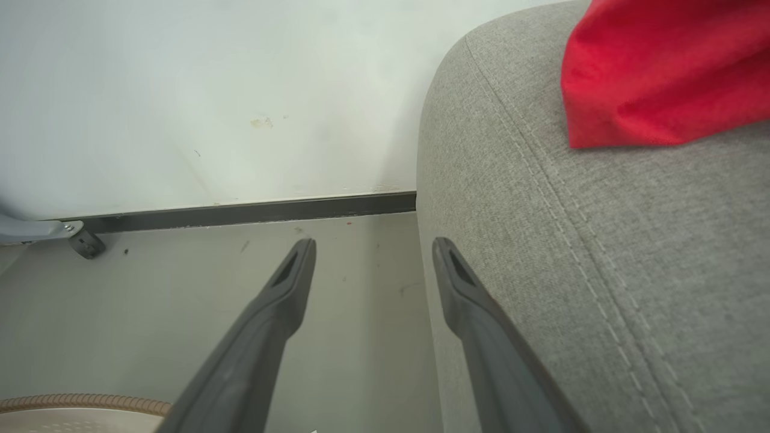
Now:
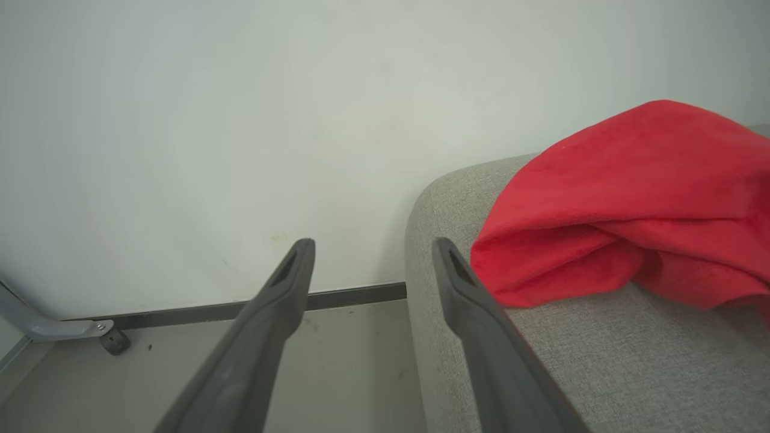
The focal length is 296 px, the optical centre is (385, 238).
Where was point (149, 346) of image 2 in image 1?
[125, 251]
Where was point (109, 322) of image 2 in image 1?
[78, 223]
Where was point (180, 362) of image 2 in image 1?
[158, 268]
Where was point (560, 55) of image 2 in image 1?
out of view
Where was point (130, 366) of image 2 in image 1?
[104, 271]
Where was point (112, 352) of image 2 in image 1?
[84, 255]
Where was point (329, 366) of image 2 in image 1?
[322, 280]
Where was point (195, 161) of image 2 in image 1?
[142, 0]
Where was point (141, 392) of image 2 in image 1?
[115, 298]
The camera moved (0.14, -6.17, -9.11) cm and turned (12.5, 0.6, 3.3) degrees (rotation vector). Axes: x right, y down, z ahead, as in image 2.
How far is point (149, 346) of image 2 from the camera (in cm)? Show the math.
Same point in image 1: (125, 251)
Lens distortion: too large to triangulate
Depth ≈ 65.7 cm
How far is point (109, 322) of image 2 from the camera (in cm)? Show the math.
Same point in image 1: (78, 223)
Lens distortion: too large to triangulate
Depth ≈ 65.2 cm
